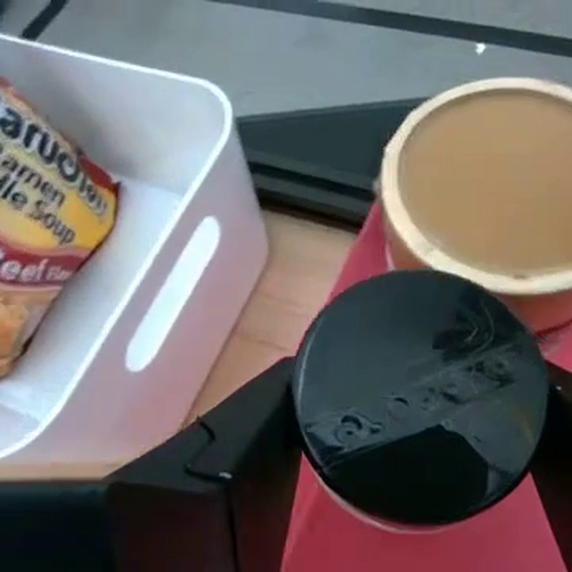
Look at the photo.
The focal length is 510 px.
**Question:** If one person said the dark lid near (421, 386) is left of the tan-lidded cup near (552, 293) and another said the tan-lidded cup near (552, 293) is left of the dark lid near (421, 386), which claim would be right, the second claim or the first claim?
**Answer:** the first claim

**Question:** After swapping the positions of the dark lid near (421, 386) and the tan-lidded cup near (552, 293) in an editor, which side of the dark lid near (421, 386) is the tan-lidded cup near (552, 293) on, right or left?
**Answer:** left

